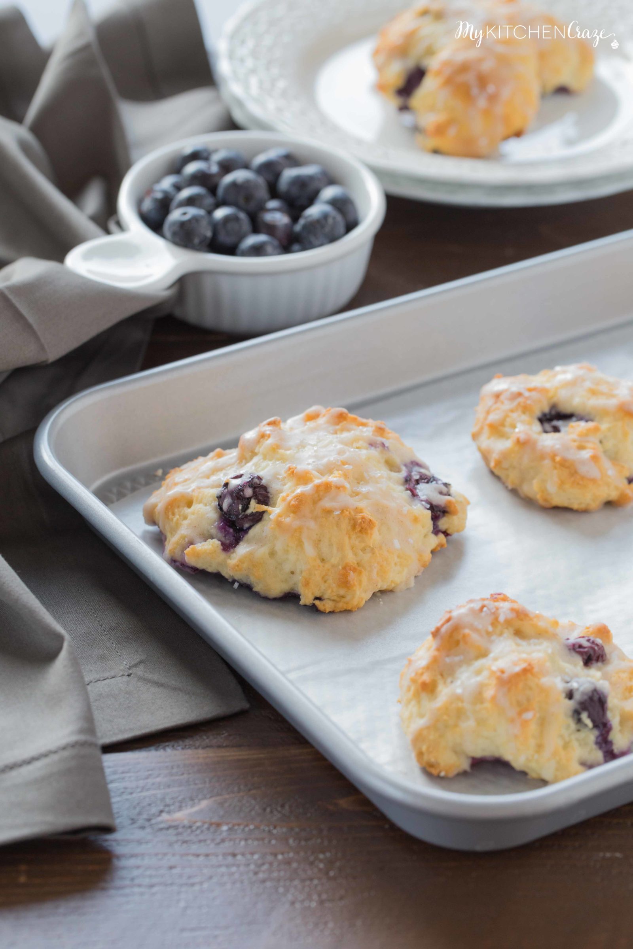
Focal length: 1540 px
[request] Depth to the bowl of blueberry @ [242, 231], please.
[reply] 50.7 centimetres.
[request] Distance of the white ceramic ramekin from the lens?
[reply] 50.0 centimetres.
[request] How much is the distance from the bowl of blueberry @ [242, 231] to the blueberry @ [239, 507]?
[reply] 12.0 centimetres.
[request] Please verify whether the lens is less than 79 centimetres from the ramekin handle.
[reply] Yes.
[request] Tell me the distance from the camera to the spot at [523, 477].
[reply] 46.0 centimetres.
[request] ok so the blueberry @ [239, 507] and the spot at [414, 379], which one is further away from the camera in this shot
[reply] The spot at [414, 379].
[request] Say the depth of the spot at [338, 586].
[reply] 41.5 centimetres.
